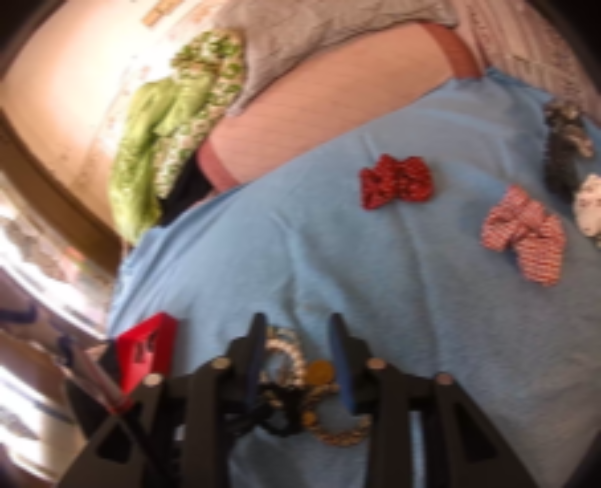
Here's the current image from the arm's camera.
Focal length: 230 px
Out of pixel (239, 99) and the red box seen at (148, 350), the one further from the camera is pixel (239, 99).
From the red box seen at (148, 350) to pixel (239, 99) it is 59.3 cm.
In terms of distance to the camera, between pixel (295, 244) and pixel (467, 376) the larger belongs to pixel (295, 244).
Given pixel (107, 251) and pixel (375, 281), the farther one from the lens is pixel (107, 251).
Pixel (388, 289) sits 19.7 cm from the camera.
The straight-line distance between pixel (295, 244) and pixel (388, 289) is 14.5 cm.
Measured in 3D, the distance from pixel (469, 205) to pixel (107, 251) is 147.4 cm.
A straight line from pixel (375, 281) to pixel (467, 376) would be 12.4 cm long.
